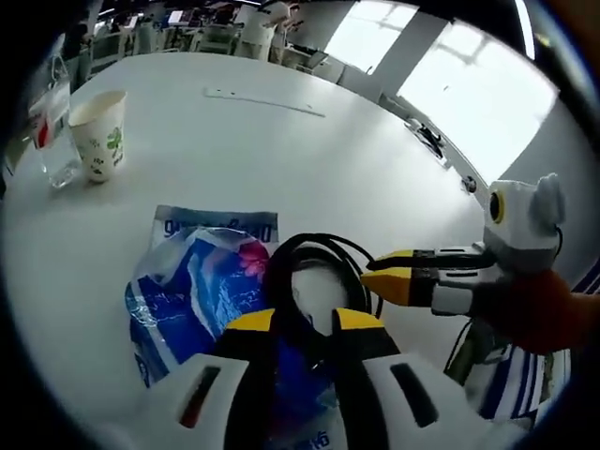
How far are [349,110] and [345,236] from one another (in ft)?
1.872

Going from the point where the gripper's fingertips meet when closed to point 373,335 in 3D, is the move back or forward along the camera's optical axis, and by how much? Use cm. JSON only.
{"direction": "back", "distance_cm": 4.6}

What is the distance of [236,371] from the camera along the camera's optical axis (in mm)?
53

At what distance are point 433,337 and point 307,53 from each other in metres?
3.599

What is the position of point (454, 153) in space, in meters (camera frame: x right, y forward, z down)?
(1.691, 1.681, -0.801)

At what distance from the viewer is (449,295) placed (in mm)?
106

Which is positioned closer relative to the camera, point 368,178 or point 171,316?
point 171,316

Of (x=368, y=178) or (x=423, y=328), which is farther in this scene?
(x=368, y=178)

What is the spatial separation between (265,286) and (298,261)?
4.3cm

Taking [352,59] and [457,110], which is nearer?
[457,110]

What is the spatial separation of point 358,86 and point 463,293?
175.9 centimetres

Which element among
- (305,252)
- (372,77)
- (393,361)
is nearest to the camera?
(393,361)

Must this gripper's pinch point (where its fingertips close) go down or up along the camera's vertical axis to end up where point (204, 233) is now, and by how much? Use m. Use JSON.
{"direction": "up", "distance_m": 0.045}

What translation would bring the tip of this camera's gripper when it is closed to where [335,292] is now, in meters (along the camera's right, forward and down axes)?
(0.029, 0.049, 0.013)

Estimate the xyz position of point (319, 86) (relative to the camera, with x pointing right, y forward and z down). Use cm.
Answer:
(5.5, 67.5, -56.5)

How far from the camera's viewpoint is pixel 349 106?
2.112 ft

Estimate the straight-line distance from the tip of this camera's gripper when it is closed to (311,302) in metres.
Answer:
0.039

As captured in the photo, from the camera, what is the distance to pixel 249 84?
39.8 centimetres

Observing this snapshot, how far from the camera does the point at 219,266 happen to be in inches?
4.58

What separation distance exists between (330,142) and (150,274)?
35.0cm

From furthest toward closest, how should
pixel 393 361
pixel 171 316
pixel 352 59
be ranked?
pixel 352 59
pixel 171 316
pixel 393 361

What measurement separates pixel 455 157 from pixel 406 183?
204.1cm

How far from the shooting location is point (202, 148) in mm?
205

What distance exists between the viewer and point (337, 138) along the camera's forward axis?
0.381 metres

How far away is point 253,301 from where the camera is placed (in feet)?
0.409

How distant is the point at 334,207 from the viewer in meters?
0.242

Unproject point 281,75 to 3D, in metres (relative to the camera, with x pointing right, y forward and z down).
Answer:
(-0.090, 0.581, -0.550)
